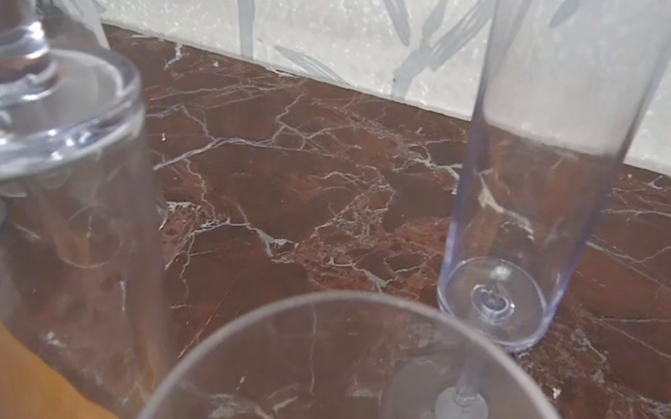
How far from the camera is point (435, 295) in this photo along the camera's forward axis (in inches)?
13.90

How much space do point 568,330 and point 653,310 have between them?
0.063 meters

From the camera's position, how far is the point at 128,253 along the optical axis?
107mm

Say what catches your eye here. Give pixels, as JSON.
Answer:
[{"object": "hanging glass", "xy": [2, 184]}]

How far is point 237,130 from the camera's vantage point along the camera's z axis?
19.38 inches

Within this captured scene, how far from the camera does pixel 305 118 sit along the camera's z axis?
1.662 ft

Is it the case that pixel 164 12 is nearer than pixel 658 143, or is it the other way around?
pixel 658 143

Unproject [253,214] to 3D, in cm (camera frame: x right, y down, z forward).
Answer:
(-6.4, 0.2, 41.0)

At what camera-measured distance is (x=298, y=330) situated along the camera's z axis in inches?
3.22

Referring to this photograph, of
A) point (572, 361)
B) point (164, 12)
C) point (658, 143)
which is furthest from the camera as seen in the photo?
point (164, 12)

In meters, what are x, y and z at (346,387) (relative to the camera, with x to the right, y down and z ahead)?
(0.002, 0.027, 0.087)

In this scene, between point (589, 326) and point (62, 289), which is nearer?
point (62, 289)

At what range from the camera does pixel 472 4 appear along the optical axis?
483mm

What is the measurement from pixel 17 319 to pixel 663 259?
1.315 ft

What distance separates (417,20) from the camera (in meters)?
0.517

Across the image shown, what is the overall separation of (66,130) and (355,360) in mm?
60

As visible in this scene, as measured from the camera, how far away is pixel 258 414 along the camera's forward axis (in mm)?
87

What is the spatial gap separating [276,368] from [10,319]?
2.20 inches
